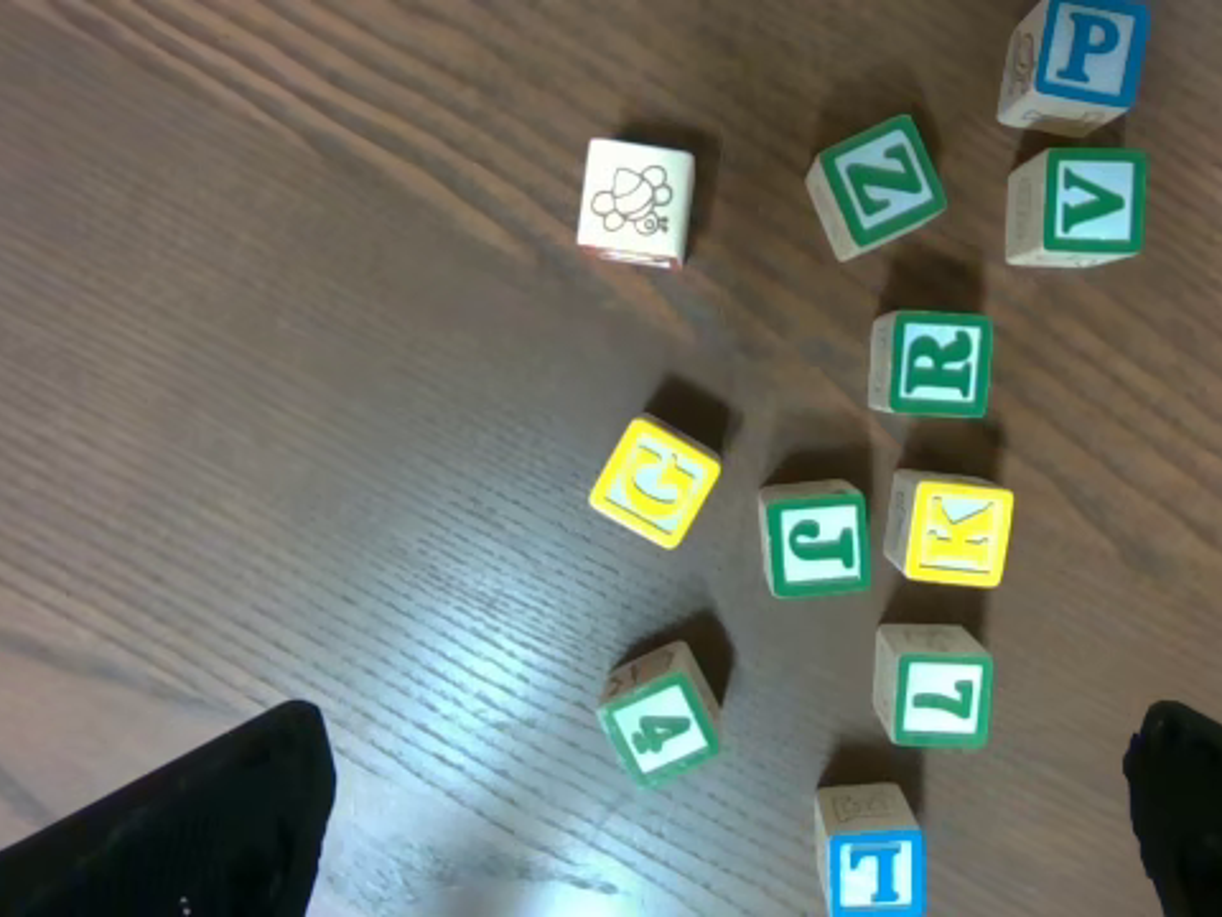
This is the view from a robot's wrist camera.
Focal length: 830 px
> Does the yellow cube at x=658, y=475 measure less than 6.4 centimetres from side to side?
Yes.
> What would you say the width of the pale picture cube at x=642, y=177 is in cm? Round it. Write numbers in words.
Three centimetres.
